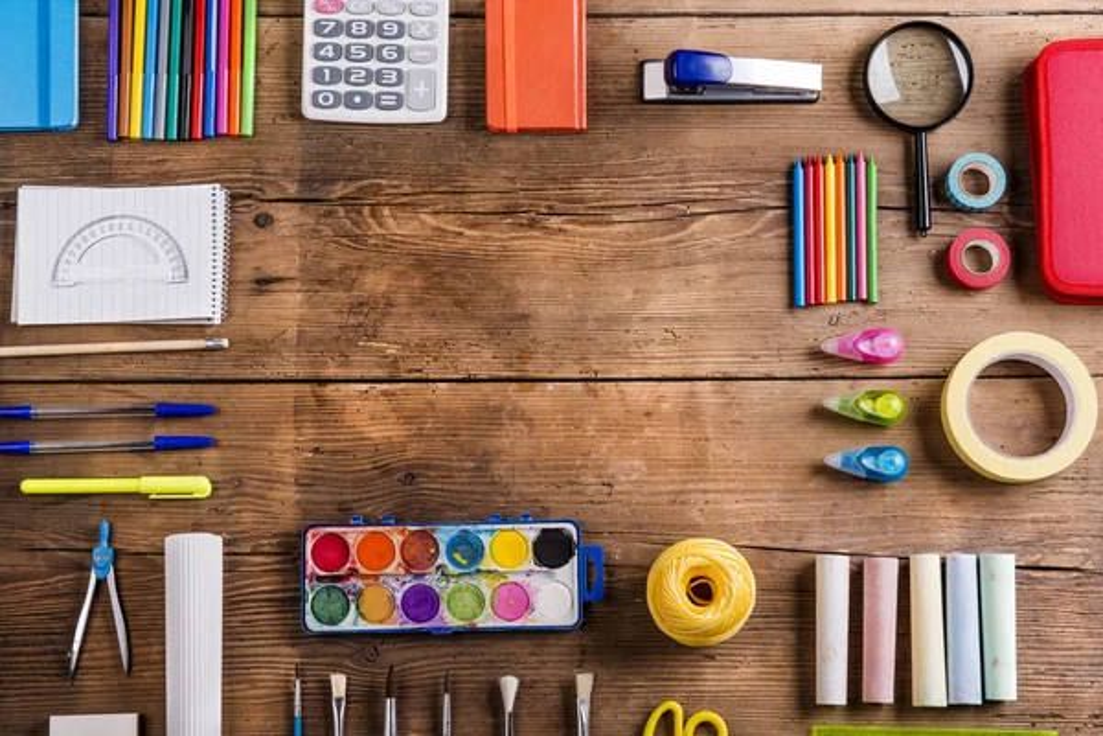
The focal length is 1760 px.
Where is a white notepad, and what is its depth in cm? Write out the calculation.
Location: (122, 254)
Edge pixels: (15, 260), (228, 251)
Span in pixels = √((228 - 15)² + (260 - 251)²) = 213 px
Physical span ≈ 15.0 cm
Distance = focal length · physical span / span in pixels = 1760 · 15.0 / 213 = 123.9 cm
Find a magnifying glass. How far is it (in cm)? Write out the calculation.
Location: (920, 89)
Edge pixels: (918, 21), (923, 236)
Span in pixels = √((923 - 918)² + (236 - 21)²) = 215 px
Physical span ≈ 15.2 cm
Distance = focal length · physical span / span in pixels = 1760 · 15.2 / 215 = 124.4 cm
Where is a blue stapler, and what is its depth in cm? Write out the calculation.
Location: (728, 80)
Edge pixels: (644, 78), (822, 81)
Span in pixels = √((822 - 644)² + (81 - 78)²) = 178 px
Physical span ≈ 12.5 cm
Distance = focal length · physical span / span in pixels = 1760 · 12.5 / 178 = 123.6 cm
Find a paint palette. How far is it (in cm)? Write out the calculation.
Location: (447, 578)
Edge pixels: (304, 578), (602, 575)
Span in pixels = √((602 - 304)² + (578 - 575)²) = 298 px
Physical span ≈ 20.3 cm
Distance = focal length · physical span / span in pixels = 1760 · 20.3 / 298 = 119.9 cm
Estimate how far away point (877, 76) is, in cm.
125.0
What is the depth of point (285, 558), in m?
1.226
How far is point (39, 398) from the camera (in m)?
1.239
